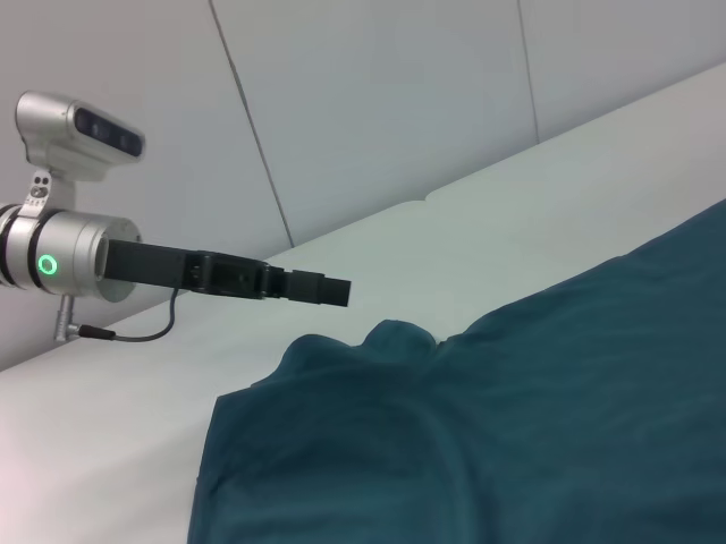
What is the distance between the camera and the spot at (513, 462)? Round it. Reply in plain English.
Looks like 42 centimeters.
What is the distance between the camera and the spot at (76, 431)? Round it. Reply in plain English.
Looks like 61 centimeters.
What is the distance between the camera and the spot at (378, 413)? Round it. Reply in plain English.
Looks like 50 centimeters.
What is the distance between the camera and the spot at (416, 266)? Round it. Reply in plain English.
Looks like 72 centimeters.
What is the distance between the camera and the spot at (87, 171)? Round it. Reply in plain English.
Looks like 47 centimeters.
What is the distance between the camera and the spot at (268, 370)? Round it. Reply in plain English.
Looks like 62 centimeters.
